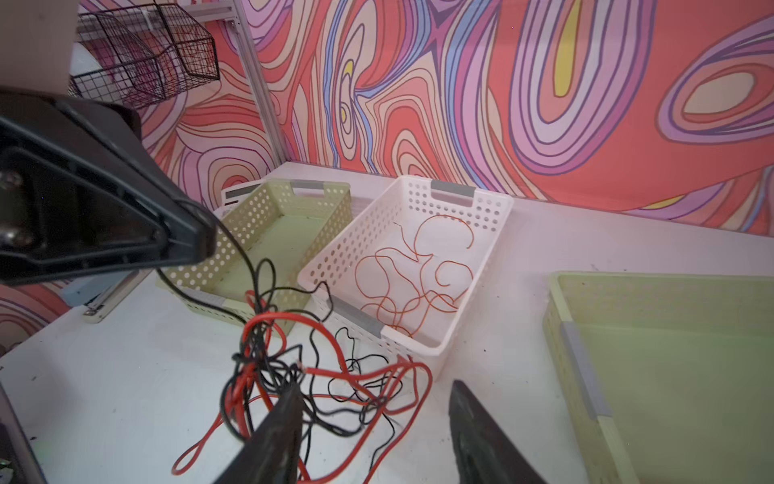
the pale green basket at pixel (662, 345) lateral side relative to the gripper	Right.
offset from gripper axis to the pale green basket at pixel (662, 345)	0.344 m right / 0.157 m down.
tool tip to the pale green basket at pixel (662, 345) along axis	0.166 m.
